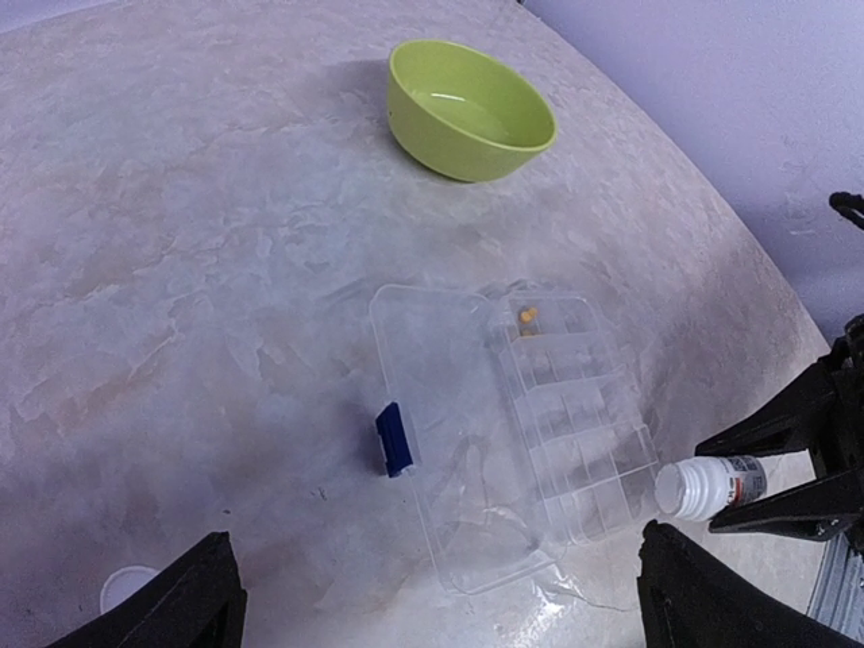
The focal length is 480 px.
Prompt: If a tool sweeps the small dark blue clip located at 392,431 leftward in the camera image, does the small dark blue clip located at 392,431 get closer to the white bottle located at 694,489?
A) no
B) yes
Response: A) no

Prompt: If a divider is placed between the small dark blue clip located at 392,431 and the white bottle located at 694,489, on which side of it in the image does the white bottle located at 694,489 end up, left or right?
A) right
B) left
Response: A) right

